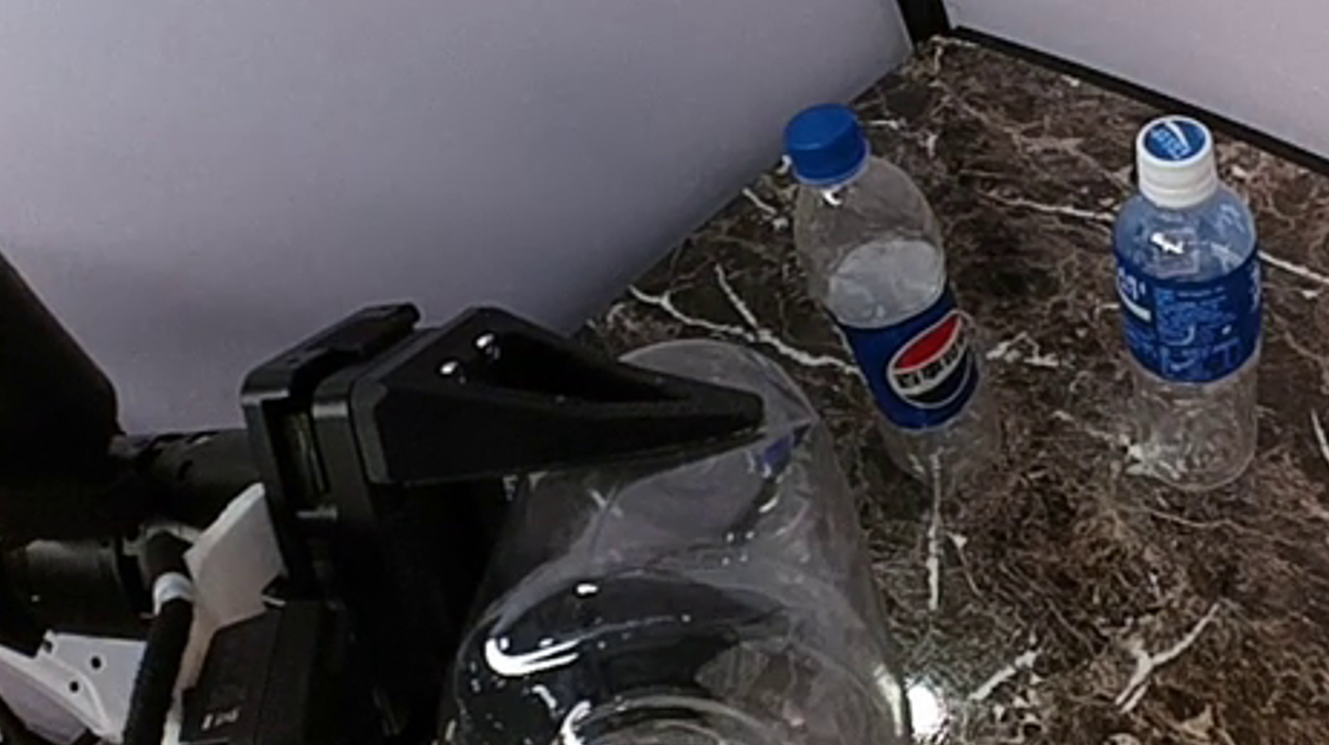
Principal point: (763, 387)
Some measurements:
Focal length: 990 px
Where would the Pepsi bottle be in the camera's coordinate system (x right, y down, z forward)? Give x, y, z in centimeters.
5.9, -3.6, 42.6

